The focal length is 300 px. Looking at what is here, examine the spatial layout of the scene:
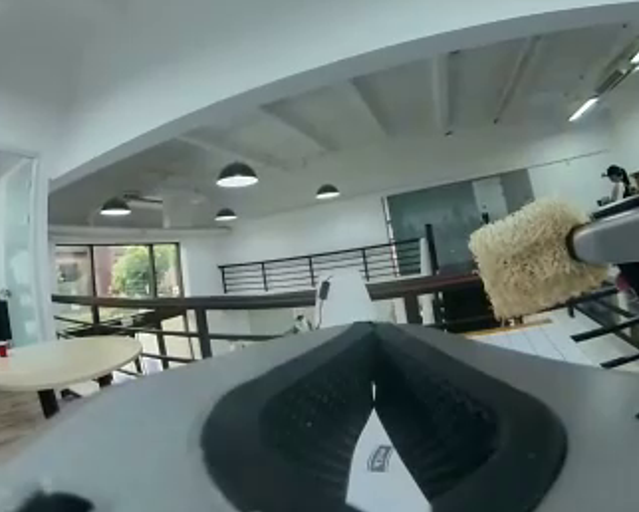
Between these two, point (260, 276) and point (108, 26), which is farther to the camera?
point (260, 276)

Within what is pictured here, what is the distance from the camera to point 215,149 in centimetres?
562.4

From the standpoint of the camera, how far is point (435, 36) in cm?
113.4

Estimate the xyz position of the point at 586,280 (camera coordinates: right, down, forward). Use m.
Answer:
(0.176, 0.027, 0.159)

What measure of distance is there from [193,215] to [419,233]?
5.177 meters

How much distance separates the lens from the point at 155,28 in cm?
187.6

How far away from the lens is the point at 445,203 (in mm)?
6389

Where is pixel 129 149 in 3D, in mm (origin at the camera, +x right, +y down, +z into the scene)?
(-1549, -765, 2163)

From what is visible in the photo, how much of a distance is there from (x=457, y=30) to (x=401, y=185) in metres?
5.678

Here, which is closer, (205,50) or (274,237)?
(205,50)

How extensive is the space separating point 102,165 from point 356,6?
2.545 meters

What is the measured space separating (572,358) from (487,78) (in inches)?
195.24

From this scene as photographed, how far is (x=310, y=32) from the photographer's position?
1362 millimetres

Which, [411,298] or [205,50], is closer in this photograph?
[411,298]

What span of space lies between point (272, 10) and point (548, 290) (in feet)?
6.603

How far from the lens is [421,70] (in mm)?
3845

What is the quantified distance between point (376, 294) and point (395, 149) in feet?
19.441

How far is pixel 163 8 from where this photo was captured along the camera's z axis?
1.835 metres

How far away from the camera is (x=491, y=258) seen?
0.189 m

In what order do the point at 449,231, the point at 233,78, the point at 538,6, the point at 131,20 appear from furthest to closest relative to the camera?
the point at 449,231 > the point at 131,20 > the point at 233,78 > the point at 538,6

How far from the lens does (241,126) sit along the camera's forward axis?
512.7cm

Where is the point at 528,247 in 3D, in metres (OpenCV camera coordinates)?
(0.137, 0.000, 0.171)

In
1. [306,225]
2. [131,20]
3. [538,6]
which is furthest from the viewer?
[306,225]
